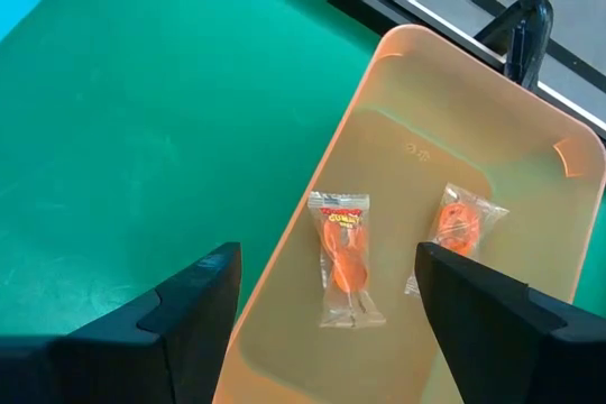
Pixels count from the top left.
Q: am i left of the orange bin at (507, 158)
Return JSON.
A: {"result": true}
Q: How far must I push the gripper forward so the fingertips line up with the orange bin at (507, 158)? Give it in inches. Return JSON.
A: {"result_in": 4.6}
